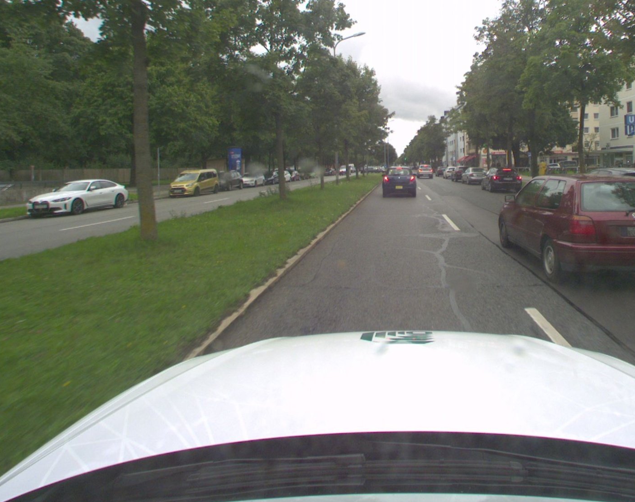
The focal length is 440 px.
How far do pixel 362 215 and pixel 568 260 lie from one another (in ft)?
28.6

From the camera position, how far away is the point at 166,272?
20.9 feet

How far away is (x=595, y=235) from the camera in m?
4.35

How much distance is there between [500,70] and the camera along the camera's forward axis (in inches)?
1026

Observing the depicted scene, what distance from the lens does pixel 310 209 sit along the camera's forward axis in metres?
13.6

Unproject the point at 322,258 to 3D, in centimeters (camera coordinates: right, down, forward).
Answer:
(12, 11, 746)

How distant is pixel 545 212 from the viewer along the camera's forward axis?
5.55m

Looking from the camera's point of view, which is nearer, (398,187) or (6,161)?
(398,187)

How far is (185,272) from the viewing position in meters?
6.23

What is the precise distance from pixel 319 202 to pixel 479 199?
23.3 ft

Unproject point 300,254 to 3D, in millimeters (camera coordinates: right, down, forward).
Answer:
(-231, 40, 7557)

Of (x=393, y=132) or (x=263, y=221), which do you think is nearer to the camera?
(x=263, y=221)

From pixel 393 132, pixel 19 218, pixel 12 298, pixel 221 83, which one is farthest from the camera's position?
pixel 393 132

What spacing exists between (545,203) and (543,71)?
14.4 metres

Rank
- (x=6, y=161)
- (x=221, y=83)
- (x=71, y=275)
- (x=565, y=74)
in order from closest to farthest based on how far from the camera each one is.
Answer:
(x=71, y=275)
(x=221, y=83)
(x=565, y=74)
(x=6, y=161)

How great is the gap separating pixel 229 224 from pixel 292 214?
199 cm

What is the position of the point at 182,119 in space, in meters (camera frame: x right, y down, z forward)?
(-11.21, -11.04, 38.15)

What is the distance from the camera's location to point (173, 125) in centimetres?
3681

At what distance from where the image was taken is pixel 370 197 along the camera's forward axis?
830 inches

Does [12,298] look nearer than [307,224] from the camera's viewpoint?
Yes

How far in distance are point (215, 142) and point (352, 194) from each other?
123ft

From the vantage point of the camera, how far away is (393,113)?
33.2 metres

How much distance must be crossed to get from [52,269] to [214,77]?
8826 millimetres
